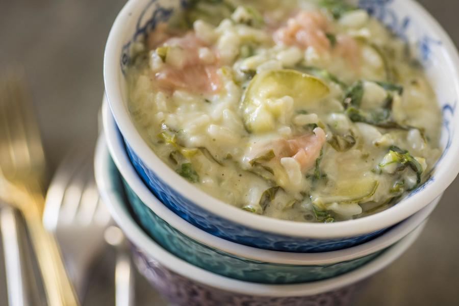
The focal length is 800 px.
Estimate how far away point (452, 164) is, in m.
0.250
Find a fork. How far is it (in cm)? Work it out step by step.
Location: (77, 215)
Edge pixels: (74, 151), (82, 299)
Size in pixels = √((82 - 74)² + (299 - 151)²) = 148 px
Real size ≈ 6.2 cm
Distance from the camera = focal length · real size / size in pixels = 800 · 6.2 / 148 = 33.5 cm
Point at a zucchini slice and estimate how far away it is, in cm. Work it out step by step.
Location: (278, 90)
Edge pixels: (243, 111), (319, 79)
Size in pixels = √((319 - 243)² + (111 - 79)²) = 82 px
Real size ≈ 2.7 cm
Distance from the camera = focal length · real size / size in pixels = 800 · 2.7 / 82 = 26.3 cm
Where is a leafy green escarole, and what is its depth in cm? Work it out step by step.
Location: (373, 114)
Edge pixels: (343, 98), (413, 127)
Size in pixels = √((413 - 343)² + (127 - 98)²) = 76 px
Real size ≈ 2.6 cm
Distance from the camera = focal length · real size / size in pixels = 800 · 2.6 / 76 = 27.4 cm
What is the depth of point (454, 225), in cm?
35.0
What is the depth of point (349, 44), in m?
0.288
